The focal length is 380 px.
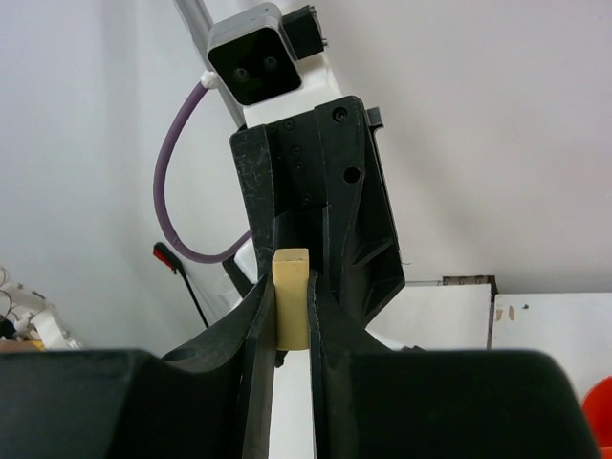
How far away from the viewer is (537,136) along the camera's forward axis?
1.689 ft

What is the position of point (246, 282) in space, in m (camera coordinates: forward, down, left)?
(0.527, 0.070, 0.085)

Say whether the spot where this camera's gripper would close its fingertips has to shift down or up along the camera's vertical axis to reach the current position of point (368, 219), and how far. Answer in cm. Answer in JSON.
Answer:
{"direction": "up", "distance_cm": 2.6}

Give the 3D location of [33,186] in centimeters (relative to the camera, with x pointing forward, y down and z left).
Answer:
(120.7, -14.6, 88.4)

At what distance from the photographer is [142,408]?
0.04 metres

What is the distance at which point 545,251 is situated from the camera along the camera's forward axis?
1.987 feet

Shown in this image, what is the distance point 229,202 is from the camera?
89.4 centimetres

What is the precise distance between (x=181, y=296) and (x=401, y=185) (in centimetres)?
88.6

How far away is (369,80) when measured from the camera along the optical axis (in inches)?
22.42

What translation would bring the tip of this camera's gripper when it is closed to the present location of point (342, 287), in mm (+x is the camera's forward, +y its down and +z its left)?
(3, 3, -19)

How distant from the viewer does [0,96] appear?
100.5cm

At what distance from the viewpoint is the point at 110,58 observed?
31.32 inches

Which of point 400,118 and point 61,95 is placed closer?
point 400,118

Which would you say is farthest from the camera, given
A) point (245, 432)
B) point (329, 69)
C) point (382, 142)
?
point (382, 142)

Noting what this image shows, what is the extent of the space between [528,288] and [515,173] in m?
0.23

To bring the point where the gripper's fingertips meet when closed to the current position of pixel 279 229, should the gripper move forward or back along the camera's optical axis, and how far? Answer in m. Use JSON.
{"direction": "forward", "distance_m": 0.029}

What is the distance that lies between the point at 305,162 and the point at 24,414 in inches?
7.21

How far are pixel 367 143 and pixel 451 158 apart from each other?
1.472 ft

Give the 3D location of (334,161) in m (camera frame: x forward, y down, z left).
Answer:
(0.180, -0.034, -0.013)

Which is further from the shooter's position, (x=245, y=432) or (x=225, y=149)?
(x=225, y=149)

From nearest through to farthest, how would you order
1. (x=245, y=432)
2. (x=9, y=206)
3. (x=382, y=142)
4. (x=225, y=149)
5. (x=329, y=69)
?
(x=245, y=432), (x=329, y=69), (x=382, y=142), (x=225, y=149), (x=9, y=206)

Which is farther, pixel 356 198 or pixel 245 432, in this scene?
pixel 356 198

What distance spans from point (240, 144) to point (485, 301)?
57.7cm

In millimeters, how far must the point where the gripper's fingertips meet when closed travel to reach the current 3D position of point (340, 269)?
20

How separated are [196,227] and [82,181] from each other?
0.39 m

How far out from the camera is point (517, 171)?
0.55m

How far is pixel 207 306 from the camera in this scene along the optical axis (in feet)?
3.95
